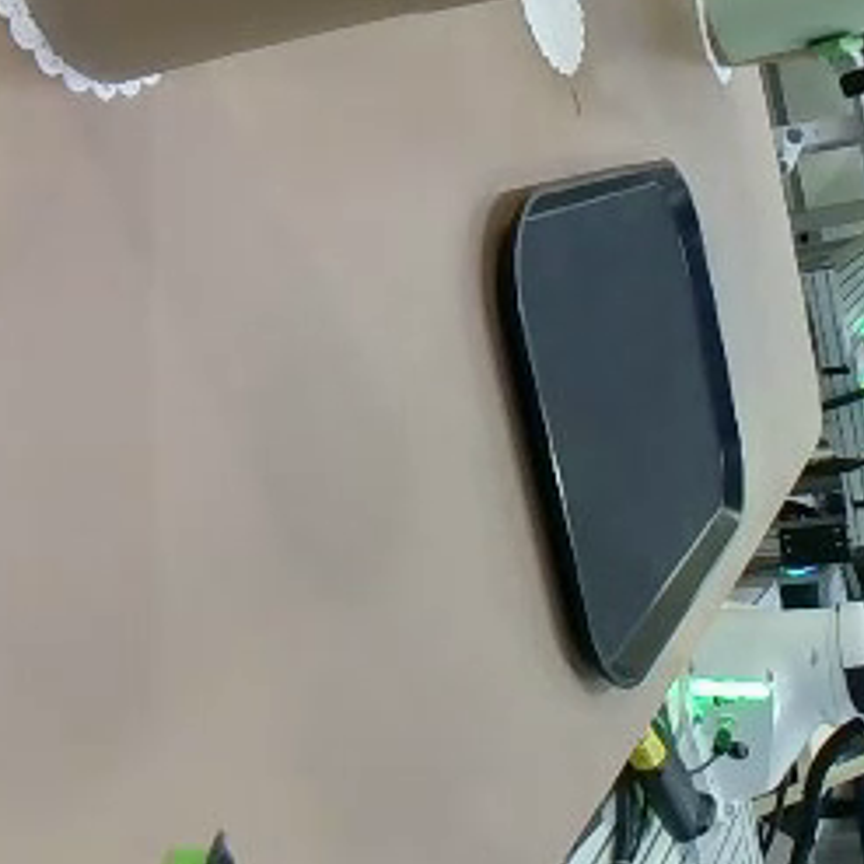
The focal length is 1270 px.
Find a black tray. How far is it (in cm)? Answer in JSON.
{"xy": [603, 267], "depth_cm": 71.8}
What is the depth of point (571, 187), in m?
0.661
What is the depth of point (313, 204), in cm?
45.2
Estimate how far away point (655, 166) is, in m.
0.809
